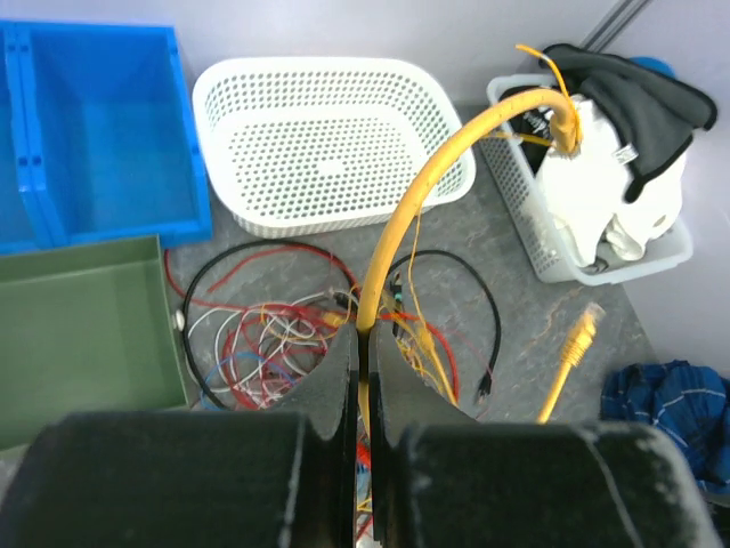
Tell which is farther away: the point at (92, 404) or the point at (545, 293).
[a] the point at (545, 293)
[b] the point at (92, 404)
[a] the point at (545, 293)
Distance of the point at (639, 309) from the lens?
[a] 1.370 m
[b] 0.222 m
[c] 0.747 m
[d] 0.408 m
[c] 0.747 m
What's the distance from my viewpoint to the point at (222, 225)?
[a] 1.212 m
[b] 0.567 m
[b] 0.567 m
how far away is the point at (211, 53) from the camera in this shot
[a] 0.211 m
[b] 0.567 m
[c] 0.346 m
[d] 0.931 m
[b] 0.567 m
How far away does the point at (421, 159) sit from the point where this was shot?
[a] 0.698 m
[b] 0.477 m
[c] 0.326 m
[a] 0.698 m
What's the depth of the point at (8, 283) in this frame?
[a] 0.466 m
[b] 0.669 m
[a] 0.466 m
